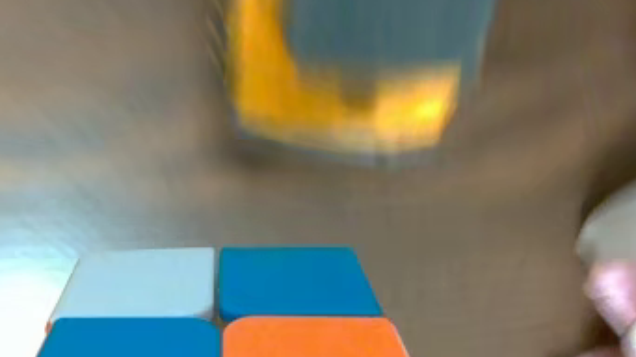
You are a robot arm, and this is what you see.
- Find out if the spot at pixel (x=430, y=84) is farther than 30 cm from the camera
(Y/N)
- N
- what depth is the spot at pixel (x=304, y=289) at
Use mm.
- Somewhere near 95 mm.
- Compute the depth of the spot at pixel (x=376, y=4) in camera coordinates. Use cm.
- 12.2 cm from the camera.
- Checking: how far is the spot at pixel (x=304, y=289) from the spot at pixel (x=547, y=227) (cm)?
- Somewhere around 14.1 cm.
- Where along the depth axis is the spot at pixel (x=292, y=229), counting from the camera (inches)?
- It's roughly 7.8 in from the lens.
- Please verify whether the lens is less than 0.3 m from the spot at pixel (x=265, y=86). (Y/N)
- Y
